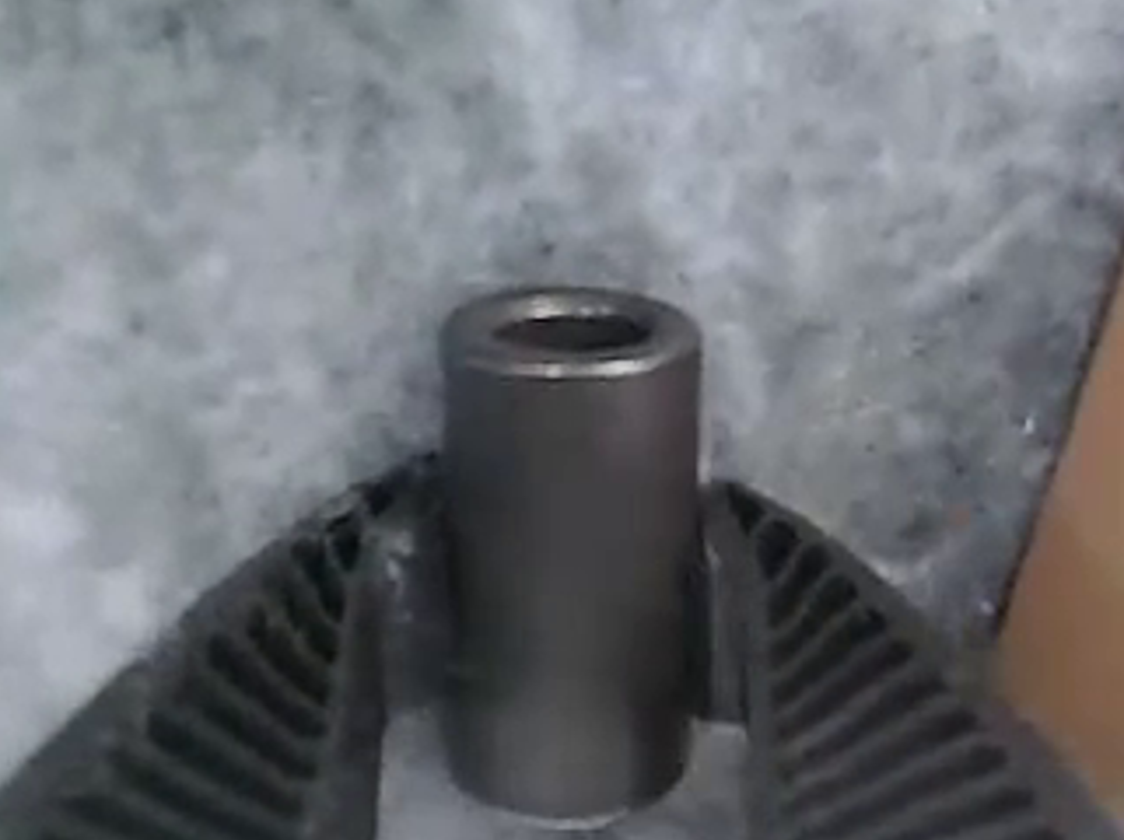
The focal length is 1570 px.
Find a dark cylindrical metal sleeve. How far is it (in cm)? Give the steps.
Position in the image: (576, 383)
Opposite edges: (570, 292), (570, 820)
Span in the image = 820 − 292 = 528 px
True span ≈ 3.5 cm
Depth = focal length × true span / span in the image = 1570 × 3.5 / 528 = 10.4 cm
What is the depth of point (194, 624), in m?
0.100
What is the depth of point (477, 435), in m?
0.101
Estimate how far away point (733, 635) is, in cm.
10.8
